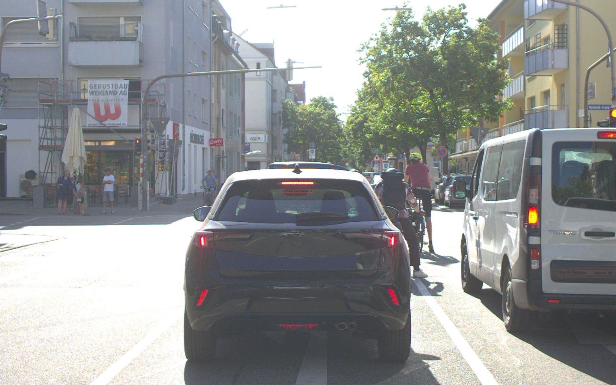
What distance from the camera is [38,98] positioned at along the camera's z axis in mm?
51220

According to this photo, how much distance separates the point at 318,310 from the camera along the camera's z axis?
8070 millimetres

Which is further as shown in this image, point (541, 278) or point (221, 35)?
point (221, 35)

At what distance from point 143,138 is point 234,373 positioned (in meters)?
43.1

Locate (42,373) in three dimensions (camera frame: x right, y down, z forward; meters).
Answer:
(-1.99, 1.39, 8.31)

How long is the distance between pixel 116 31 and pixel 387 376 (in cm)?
4467

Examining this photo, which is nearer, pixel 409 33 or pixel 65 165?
pixel 65 165

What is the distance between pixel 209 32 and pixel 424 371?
55.4m

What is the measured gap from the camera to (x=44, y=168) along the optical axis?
167ft

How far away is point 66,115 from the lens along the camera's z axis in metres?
51.0

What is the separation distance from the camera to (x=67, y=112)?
5092 cm

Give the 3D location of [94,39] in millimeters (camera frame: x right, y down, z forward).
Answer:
(-9539, -6689, 49564)

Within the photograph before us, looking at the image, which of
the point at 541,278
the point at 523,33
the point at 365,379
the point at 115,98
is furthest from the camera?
the point at 523,33

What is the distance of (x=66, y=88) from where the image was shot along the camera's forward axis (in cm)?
5117

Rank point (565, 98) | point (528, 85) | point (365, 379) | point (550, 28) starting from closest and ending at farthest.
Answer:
point (365, 379) < point (565, 98) < point (550, 28) < point (528, 85)

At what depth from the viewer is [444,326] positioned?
10938mm

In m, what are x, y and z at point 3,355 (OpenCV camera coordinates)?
(-2.52, 1.39, 9.18)

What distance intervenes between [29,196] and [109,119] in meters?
5.78

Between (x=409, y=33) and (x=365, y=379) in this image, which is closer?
(x=365, y=379)

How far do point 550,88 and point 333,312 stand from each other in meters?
51.4

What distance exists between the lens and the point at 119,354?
9111 mm

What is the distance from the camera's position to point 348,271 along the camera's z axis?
8.16 metres

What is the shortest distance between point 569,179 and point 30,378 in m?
4.90
